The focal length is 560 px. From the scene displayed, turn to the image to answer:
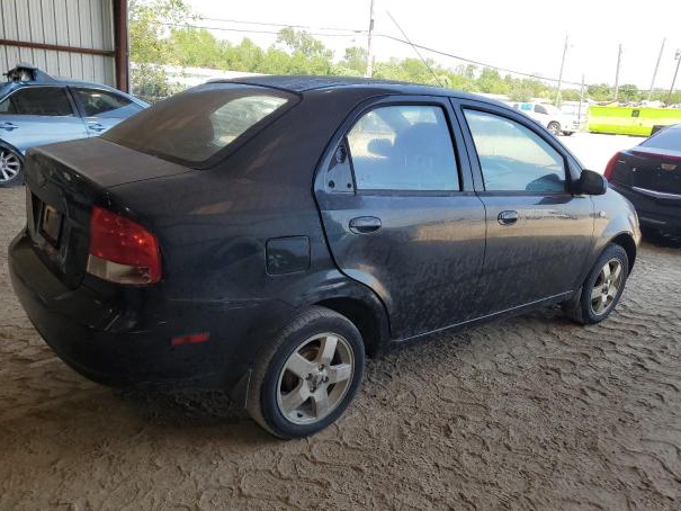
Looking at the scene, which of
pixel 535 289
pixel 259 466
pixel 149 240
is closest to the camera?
pixel 149 240

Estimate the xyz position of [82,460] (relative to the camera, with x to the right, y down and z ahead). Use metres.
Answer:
(-1.10, 0.88, 2.40)

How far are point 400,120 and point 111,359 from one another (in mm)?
1745

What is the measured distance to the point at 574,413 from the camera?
9.96 feet

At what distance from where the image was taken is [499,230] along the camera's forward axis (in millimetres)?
3147

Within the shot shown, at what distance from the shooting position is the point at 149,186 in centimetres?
216

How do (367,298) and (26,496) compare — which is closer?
(26,496)

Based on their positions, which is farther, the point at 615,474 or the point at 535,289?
the point at 535,289

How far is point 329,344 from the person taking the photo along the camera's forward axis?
8.57ft

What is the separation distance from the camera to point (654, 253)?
21.5 feet

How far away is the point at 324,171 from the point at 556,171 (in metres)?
1.86

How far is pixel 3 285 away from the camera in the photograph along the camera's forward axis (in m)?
4.20

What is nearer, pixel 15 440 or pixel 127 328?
pixel 127 328

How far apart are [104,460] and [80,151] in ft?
4.60

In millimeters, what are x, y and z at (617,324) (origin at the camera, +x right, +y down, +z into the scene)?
(2110, 528, 4316)

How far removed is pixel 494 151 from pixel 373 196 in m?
1.05

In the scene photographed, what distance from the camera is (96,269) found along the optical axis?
6.98 feet

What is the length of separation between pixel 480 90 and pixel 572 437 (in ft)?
143

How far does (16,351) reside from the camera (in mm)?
3233

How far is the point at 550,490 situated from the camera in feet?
7.97

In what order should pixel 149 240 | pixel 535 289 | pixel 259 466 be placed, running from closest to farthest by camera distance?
pixel 149 240, pixel 259 466, pixel 535 289

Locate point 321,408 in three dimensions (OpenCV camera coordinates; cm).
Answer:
(-9, 72, 268)

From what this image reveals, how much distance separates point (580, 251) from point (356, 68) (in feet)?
112
